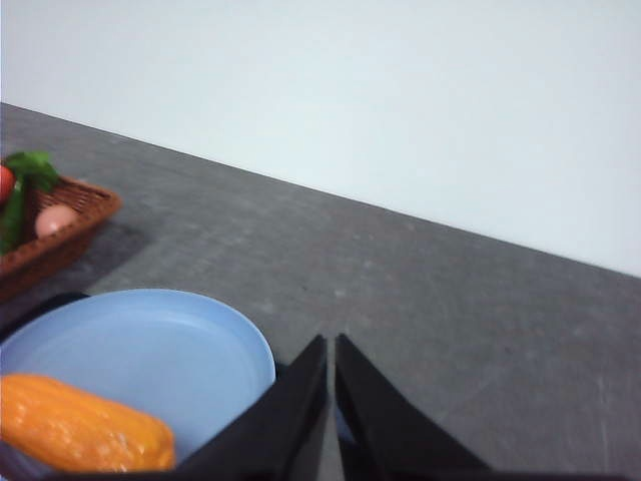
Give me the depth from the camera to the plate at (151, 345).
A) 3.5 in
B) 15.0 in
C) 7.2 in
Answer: B
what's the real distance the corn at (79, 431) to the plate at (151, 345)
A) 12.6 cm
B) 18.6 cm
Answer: A
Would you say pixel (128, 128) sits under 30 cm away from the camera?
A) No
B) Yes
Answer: A
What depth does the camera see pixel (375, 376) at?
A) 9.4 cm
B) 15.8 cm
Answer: A
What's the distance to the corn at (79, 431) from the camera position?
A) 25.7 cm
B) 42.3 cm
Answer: A
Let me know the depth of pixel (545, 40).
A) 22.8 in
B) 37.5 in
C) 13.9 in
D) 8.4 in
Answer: A
